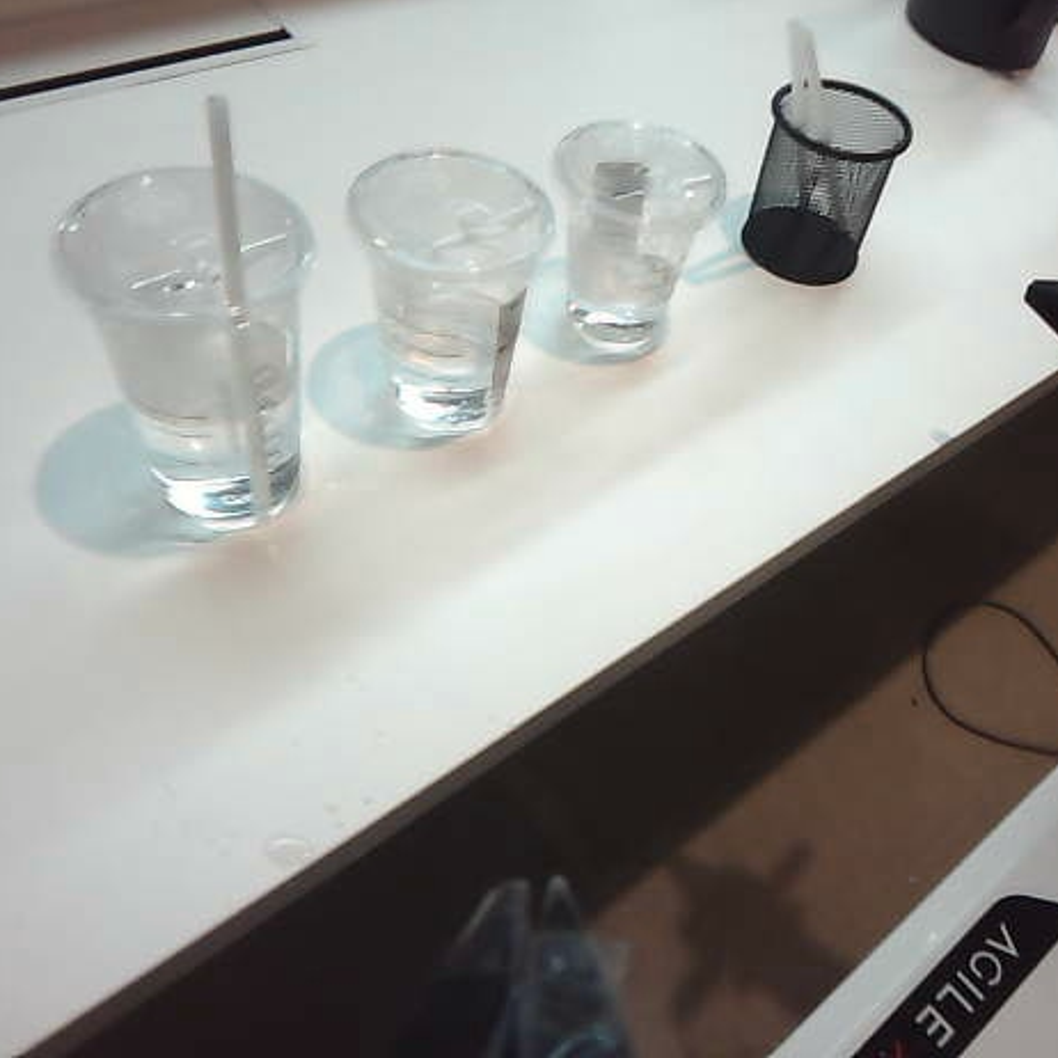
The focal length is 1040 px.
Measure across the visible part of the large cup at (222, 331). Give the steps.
Actual size ≈ 16.1 cm
Edges: (152, 171), (292, 492)
Size in the image = √((292 - 152)² + (492 - 171)²) = 350 px
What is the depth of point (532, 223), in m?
0.500
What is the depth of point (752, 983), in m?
1.081
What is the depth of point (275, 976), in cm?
101.3
